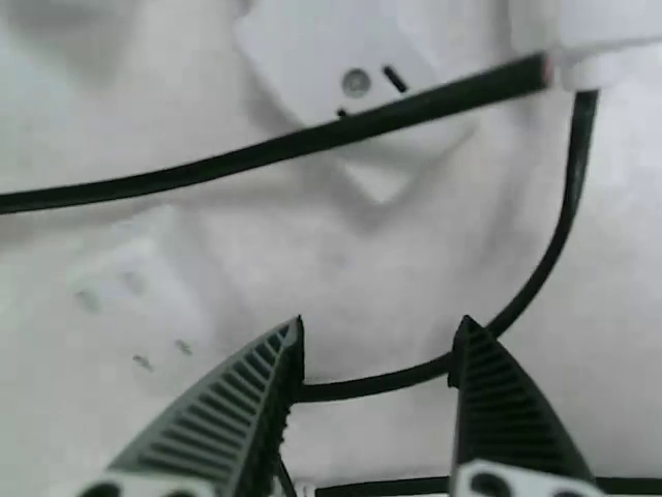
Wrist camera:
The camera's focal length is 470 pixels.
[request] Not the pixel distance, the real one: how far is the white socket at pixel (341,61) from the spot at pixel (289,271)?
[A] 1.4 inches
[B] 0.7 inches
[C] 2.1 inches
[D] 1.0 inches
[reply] [C]
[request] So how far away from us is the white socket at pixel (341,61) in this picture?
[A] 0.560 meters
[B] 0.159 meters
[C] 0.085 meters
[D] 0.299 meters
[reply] [C]
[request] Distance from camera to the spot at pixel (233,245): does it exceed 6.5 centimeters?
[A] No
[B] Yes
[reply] [B]
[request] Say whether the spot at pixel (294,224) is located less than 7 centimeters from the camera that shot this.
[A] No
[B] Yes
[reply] [A]
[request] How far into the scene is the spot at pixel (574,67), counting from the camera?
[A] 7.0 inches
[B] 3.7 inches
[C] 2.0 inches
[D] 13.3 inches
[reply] [B]
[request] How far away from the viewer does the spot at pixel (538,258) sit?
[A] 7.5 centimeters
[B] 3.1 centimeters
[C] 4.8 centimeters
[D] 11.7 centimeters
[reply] [D]
